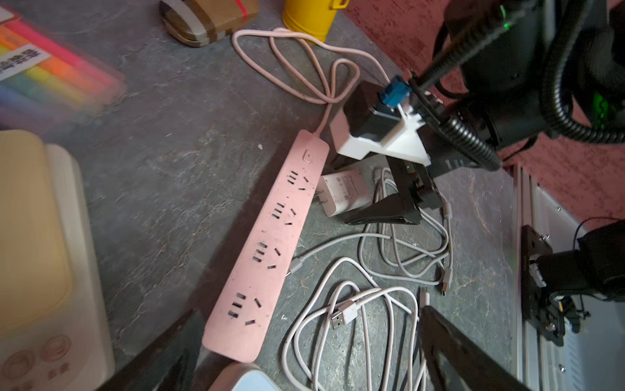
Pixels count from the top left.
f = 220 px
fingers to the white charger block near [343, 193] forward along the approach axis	17.5 cm
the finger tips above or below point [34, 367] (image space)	Above
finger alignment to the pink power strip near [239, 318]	5.4 cm left, then 6.9 cm down
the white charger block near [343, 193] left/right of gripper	Right
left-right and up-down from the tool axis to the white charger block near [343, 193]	4.1 cm right, then 3.1 cm down
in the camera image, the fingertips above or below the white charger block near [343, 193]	Below
